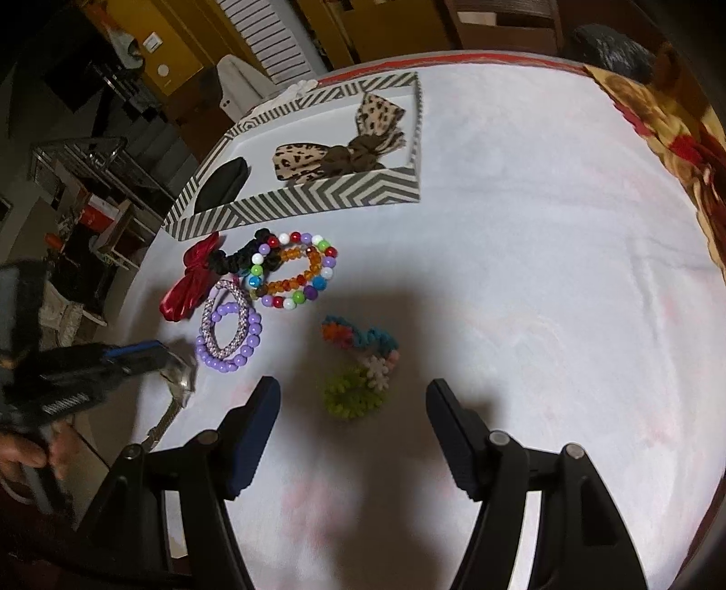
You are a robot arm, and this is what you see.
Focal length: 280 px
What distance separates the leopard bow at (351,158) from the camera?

0.202 m.

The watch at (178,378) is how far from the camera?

0.199 m.

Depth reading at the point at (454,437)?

0.081 m.

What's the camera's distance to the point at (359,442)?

0.148 m.

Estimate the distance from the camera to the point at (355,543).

0.121 m.

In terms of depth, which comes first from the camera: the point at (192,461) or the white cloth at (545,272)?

The point at (192,461).

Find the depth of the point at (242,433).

0.077 m.

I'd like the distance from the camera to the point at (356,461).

0.143 m.

